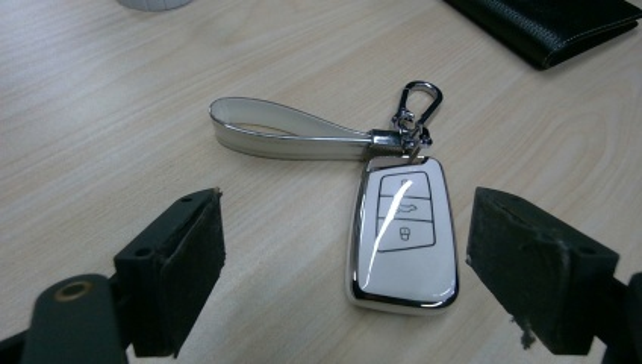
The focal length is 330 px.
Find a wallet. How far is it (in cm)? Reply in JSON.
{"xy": [548, 29], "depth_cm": 20.2}
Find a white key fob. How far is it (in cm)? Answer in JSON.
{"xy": [402, 258], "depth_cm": 11.7}
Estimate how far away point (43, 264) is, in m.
0.122
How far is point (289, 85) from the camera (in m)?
0.182
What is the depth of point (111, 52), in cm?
18.7
